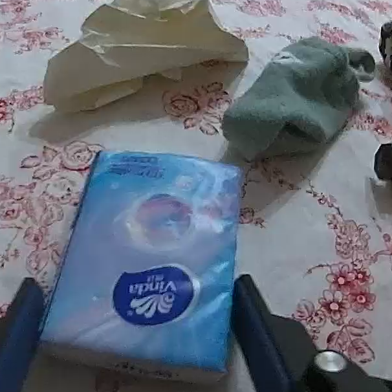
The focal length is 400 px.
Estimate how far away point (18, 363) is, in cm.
8.7
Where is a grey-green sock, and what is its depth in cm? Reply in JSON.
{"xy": [297, 99], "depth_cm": 15.7}
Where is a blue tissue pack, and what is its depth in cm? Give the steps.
Pixel: (142, 248)
Opposite edges: (65, 249), (234, 276)
Apparent size = sqrt((234 - 65)**2 + (276 - 249)**2) = 171 px
Physical size ~ 4.8 cm
Distance = focal length * physical size / apparent size = 400 * 4.8 / 171 = 11.2 cm
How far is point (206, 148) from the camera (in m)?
0.170
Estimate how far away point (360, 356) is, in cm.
11.4
